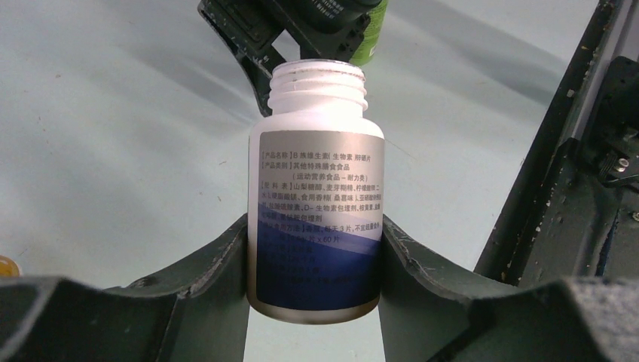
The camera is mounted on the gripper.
Measured side to side, is the white bottle at [316, 145] larger than 2.7 cm? Yes or no?
Yes.

Figure out the length of the white bottle at [316, 145]. (in centimeters) Round it.
8 cm.

What's the spatial distance between the green bottle at [374, 35] and the white bottle at [316, 145], in centimeters? Round it.
30 cm.

Check which of the green bottle at [374, 35] and the white bottle at [316, 145] is farther from the camera.
The green bottle.

